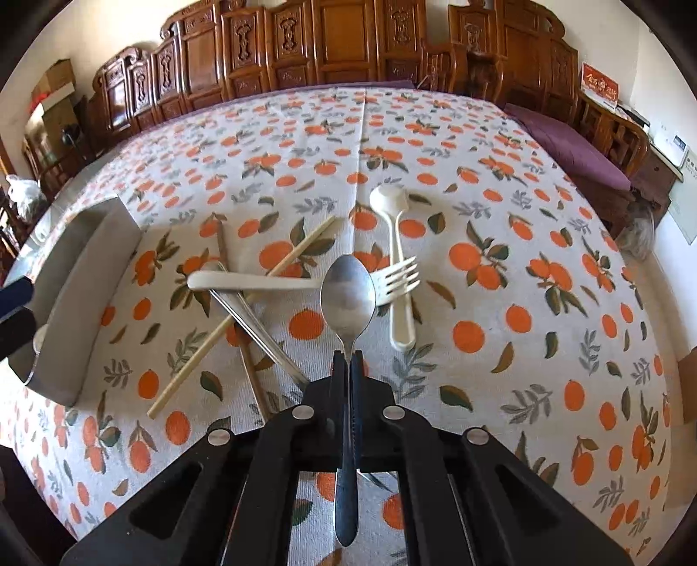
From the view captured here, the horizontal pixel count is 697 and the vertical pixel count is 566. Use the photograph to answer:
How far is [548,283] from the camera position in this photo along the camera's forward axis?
16.3 cm

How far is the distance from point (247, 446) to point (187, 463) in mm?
20

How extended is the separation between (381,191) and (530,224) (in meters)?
0.143

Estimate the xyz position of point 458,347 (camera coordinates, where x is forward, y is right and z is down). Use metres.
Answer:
(0.144, 0.065, 0.031)

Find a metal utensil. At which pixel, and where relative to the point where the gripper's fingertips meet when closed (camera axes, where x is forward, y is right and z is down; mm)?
[257, 331], offset (22, -54, -14)

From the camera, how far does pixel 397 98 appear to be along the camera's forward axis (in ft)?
1.354

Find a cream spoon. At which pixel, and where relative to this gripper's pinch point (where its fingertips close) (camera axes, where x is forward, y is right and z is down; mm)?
(394, 244), offset (48, 31, -70)

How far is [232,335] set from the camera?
157mm

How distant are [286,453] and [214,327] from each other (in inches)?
4.84

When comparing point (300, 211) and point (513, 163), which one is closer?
point (300, 211)

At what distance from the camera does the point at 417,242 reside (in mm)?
190

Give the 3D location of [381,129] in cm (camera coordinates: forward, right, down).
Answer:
(31.1, 4.7, -22.0)

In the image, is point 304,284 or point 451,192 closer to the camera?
point 304,284

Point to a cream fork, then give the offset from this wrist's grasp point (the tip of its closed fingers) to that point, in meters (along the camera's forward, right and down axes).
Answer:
(262,284), offset (0.035, -0.055, -0.042)

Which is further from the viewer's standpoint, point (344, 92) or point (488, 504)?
point (344, 92)

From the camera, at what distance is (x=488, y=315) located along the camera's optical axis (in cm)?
15.3

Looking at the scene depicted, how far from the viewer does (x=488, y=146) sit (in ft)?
0.944

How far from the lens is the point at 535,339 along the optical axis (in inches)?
5.54

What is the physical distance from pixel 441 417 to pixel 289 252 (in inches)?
5.80

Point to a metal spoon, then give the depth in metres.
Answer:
[347,296], 0.140 metres

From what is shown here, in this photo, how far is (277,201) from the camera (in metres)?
0.228
